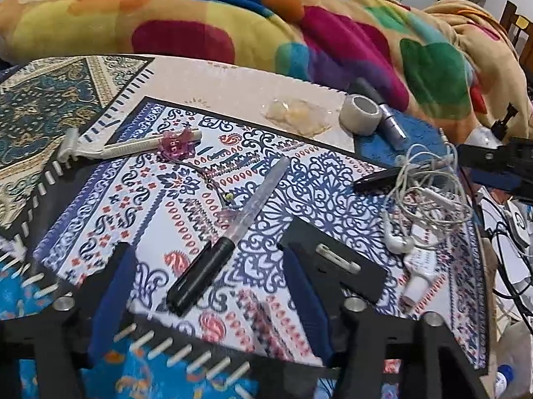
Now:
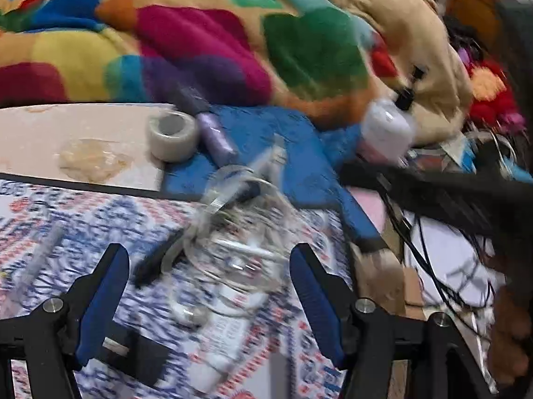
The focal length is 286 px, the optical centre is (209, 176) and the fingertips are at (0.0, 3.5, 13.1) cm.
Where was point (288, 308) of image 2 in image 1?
[446, 254]
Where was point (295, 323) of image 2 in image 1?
[451, 266]
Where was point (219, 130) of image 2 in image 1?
[392, 119]
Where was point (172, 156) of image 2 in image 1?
[363, 130]
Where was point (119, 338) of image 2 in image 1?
[351, 260]
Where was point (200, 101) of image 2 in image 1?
[376, 93]
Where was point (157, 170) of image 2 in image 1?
[350, 138]
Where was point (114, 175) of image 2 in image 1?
[317, 133]
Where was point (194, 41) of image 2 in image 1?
[353, 46]
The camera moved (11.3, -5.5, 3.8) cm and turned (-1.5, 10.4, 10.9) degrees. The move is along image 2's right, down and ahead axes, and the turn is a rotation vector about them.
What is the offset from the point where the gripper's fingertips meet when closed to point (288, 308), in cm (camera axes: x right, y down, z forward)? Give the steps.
Match in image 1: (446, 254)
Lens distortion: large, but it mostly cancels out here
Without the rotation = (446, 254) rotated by (1.5, -10.4, -10.9) degrees = (377, 201)
Disparity in y = 201 - 308 = -107 px
Pixels from centre = 201 - 176 = 25 px
Depth = (focal length * move down - pixels from centre * move ahead) / disparity = (286 * (-5.5) - 25 * 3.8) / (-107) = (-1573 - 95) / (-107) = -1668 / (-107) = 15.6 cm
Right of the camera: about 4.8 cm
Down from the camera: about 8.1 cm
From the fingertips = (right, down, depth) - fingertips = (4.8, 8.1, 15.6) - (0.0, 3.5, 13.1) = (4.8, 4.6, 2.5) cm
Between the fingers? no
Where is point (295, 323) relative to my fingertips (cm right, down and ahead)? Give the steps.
Match in image 1: (451, 266)
Lens distortion: large, but it mostly cancels out here
Without the rotation = (451, 266) rotated by (1.5, -10.4, -10.9) degrees = (382, 211)
Disparity in y = 211 - 323 = -112 px
Pixels from centre = 211 - 176 = 35 px
Depth = (focal length * move down - pixels from centre * move ahead) / disparity = (286 * (-5.5) - 35 * 3.8) / (-112) = (-1573 - 133) / (-112) = -1706 / (-112) = 15.2 cm
Right of the camera: about 5.2 cm
Down from the camera: about 9.0 cm
From the fingertips = (right, down, depth) - fingertips = (5.2, 9.0, 15.2) - (0.0, 3.5, 13.1) = (5.2, 5.5, 2.1) cm
Between the fingers? no
